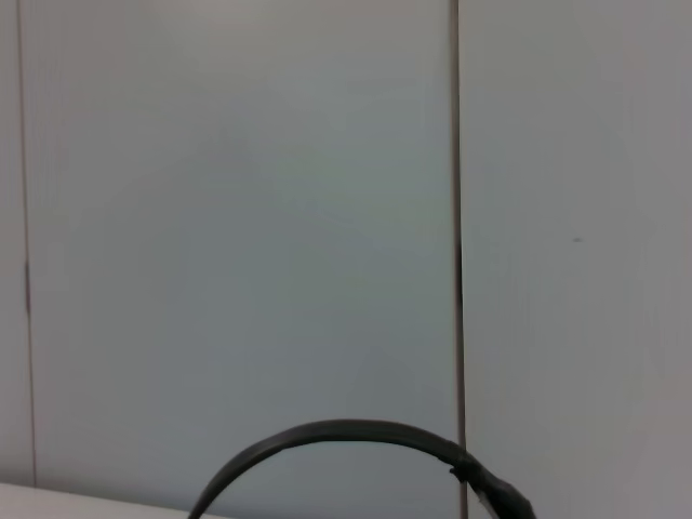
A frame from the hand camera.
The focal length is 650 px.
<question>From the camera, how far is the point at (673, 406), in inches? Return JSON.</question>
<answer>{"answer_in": 15.2}</answer>
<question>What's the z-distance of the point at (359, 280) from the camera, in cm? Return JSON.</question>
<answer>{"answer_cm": 46.3}</answer>
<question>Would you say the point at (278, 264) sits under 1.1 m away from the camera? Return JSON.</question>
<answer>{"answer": true}</answer>
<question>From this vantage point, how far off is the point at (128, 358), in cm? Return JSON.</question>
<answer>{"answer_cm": 54.9}</answer>
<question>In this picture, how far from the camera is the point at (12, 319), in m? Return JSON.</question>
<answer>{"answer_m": 0.597}</answer>
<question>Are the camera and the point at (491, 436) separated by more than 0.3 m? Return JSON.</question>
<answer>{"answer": true}</answer>
